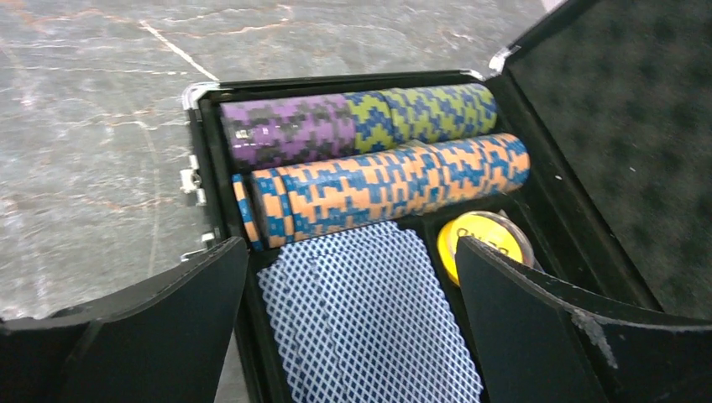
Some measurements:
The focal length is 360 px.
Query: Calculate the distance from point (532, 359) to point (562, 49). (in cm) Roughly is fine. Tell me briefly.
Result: It comes to 24 centimetres.
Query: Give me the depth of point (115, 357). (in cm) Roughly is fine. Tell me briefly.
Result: I'd say 7 centimetres.
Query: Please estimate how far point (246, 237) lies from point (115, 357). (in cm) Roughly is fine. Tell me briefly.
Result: Roughly 10 centimetres.
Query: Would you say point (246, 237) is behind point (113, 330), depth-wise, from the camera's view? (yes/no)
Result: yes
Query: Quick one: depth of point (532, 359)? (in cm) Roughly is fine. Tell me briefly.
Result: About 9 centimetres from the camera.
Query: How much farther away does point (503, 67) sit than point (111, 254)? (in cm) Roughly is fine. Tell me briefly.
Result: The gap is 9 centimetres.
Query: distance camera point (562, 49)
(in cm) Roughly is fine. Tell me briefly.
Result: The camera is 25 centimetres from point (562, 49).
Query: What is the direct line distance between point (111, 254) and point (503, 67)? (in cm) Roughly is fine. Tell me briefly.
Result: roughly 27 centimetres
